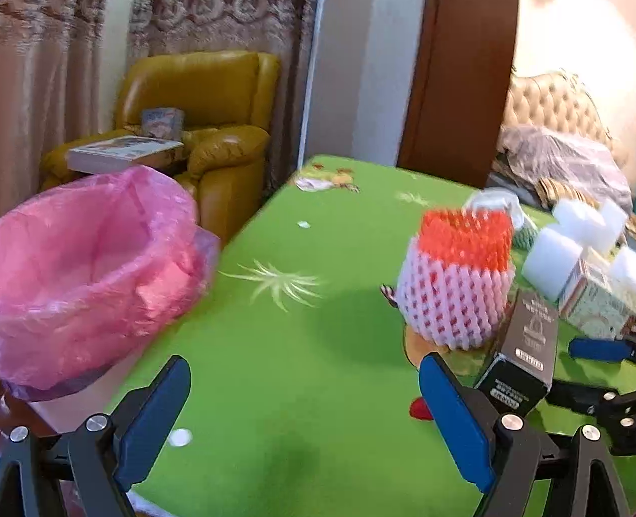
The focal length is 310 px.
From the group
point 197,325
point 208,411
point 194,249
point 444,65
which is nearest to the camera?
point 208,411

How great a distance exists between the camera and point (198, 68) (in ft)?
3.950

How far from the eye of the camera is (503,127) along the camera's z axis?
1648 millimetres

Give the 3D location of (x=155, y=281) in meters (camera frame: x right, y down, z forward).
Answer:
(-0.104, 0.014, 0.180)

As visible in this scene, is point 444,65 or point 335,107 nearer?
point 444,65

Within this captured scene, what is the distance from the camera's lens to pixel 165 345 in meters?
0.167

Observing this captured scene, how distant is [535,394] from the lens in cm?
12.6

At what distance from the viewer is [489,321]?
175 millimetres

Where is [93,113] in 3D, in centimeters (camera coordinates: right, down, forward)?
(-107.2, -72.5, 109.4)

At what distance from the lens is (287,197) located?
1.260ft

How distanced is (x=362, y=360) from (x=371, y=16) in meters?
1.616

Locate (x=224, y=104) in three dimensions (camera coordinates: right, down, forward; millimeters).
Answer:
(-430, -726, 1283)

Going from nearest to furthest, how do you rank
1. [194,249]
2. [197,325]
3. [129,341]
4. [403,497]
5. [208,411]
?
[403,497] → [208,411] → [129,341] → [197,325] → [194,249]

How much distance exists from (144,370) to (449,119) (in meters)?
0.826

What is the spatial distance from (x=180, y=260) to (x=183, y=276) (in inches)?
0.50

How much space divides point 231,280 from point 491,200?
31.6 centimetres

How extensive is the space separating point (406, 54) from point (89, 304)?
3.076 ft

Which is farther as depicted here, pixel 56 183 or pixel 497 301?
pixel 56 183

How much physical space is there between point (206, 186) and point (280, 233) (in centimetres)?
71.3

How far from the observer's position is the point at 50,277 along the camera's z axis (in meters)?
0.267

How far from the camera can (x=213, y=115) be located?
1298 millimetres

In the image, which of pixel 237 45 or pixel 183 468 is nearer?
pixel 183 468

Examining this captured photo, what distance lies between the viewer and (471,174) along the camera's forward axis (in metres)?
0.779
